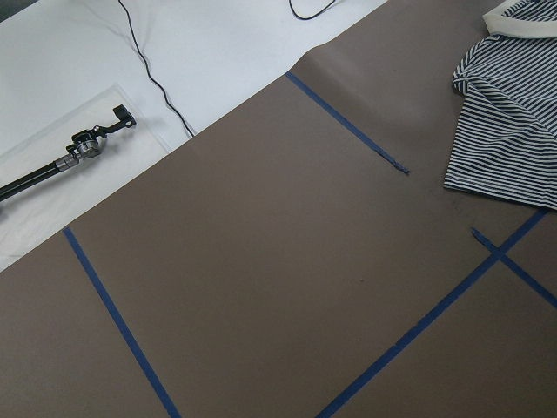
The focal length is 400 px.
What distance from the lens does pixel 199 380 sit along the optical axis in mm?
460

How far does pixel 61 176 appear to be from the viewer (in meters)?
0.73

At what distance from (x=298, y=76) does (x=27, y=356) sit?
1.755ft

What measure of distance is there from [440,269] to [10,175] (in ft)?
2.46

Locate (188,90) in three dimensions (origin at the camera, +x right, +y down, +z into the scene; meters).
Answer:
(-0.176, -0.236, 0.787)

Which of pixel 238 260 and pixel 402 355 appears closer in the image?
pixel 402 355

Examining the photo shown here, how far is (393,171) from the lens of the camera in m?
0.54

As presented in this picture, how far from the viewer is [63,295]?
1.714ft

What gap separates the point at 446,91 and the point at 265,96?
267 millimetres

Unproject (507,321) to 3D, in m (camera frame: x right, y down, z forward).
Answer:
(0.254, 0.123, 0.448)

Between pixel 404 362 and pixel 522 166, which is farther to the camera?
pixel 522 166

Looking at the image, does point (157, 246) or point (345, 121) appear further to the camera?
point (345, 121)

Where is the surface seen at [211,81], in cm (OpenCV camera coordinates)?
(-13.3, -25.4, 79.0)

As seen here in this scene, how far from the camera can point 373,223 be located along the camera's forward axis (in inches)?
20.32

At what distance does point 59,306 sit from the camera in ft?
1.70

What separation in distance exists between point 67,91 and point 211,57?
300mm

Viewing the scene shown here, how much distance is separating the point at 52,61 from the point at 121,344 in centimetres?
67.8

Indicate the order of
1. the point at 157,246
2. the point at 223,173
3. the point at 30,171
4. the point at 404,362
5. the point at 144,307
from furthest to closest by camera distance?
the point at 30,171, the point at 223,173, the point at 157,246, the point at 144,307, the point at 404,362

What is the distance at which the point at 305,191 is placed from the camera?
1.794 feet

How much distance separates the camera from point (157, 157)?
2.383 ft

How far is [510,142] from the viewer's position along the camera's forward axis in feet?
1.77

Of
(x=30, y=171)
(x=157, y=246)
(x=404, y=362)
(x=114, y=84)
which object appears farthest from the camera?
(x=114, y=84)

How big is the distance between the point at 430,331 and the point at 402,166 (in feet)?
0.70
